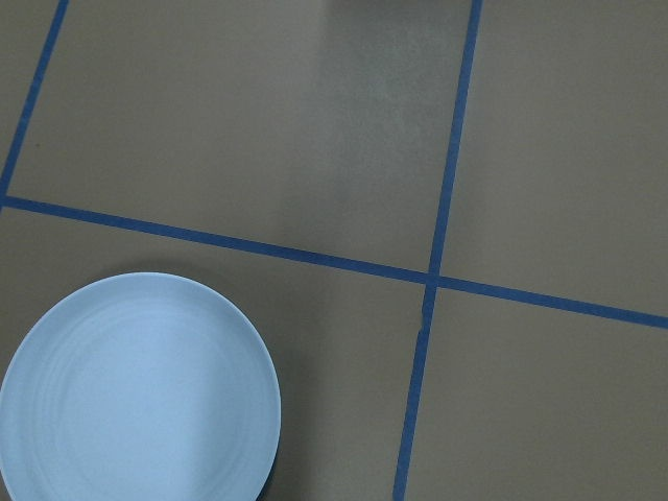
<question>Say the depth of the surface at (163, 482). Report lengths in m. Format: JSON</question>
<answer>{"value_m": 0.399}</answer>
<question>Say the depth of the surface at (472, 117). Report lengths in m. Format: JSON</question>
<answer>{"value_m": 0.459}</answer>
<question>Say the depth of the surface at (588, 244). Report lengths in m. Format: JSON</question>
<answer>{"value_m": 0.436}</answer>
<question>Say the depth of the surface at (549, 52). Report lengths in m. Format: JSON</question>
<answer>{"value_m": 0.472}</answer>
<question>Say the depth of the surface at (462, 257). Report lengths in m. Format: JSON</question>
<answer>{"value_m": 0.434}</answer>
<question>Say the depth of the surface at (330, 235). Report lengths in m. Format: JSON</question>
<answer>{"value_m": 0.438}</answer>
